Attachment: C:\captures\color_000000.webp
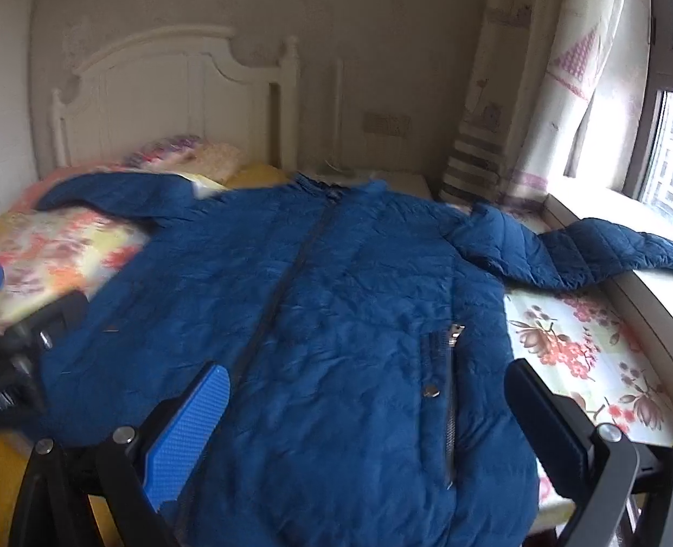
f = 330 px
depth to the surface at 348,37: 109cm
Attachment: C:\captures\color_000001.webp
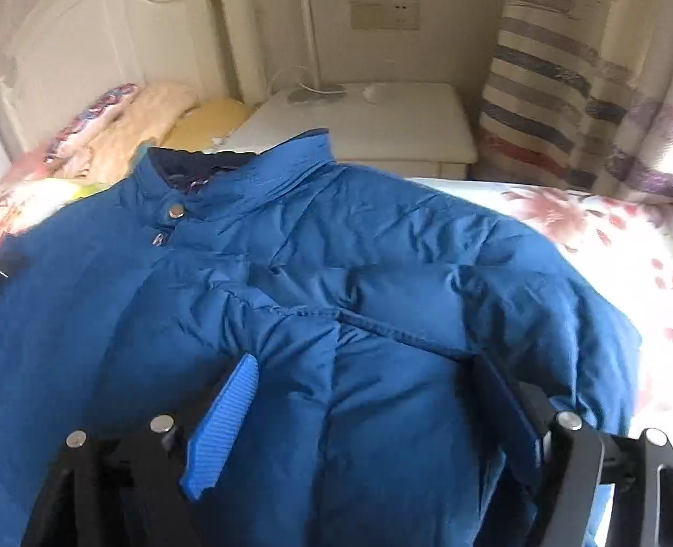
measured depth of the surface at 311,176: 23cm
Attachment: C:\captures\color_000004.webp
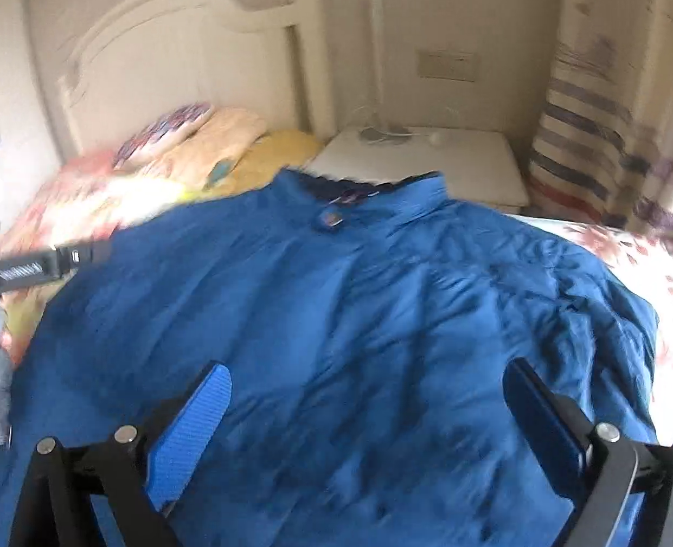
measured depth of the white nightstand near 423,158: 78cm
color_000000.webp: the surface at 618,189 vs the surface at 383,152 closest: The surface at 618,189
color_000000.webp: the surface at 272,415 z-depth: 24cm
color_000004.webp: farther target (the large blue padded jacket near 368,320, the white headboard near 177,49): The white headboard
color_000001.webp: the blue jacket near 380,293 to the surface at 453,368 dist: 4cm
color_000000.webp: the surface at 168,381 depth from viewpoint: 26cm
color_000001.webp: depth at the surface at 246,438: 10cm
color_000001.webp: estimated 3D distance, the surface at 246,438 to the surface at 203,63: 106cm
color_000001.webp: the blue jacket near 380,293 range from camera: 13cm
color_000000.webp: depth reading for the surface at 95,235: 49cm
